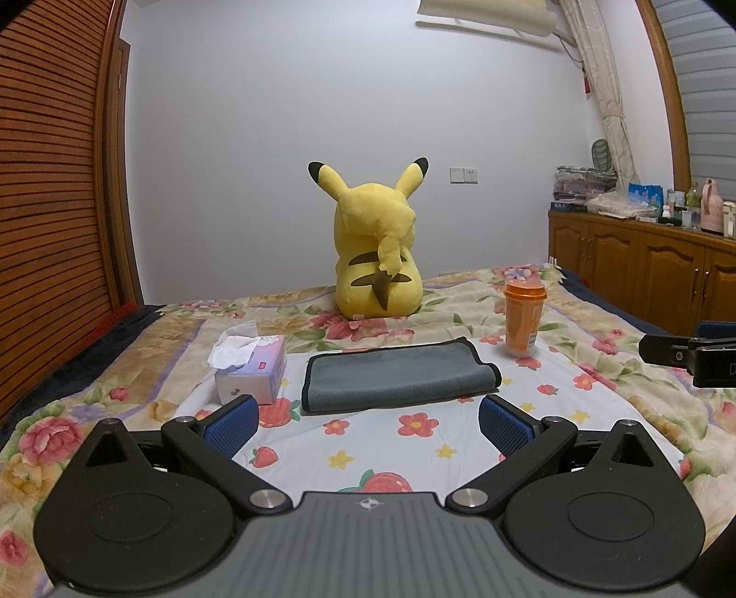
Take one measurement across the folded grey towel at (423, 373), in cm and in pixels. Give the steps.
True span ≈ 30.4 cm
Edge pixels: (303, 387), (495, 365)
Span in pixels = √((495 − 303)² + (387 − 365)²) = 193 px
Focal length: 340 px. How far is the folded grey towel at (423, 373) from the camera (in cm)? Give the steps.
Distance from the camera = focal length × true span ÷ span in pixels = 340 × 30.4 ÷ 193 = 53.6 cm
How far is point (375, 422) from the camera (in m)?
0.45
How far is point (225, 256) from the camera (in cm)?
179.7
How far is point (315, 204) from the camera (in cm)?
177.3
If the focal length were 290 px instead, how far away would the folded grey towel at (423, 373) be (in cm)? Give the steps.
Distance from the camera = focal length × true span ÷ span in pixels = 290 × 30.4 ÷ 193 = 45.7 cm
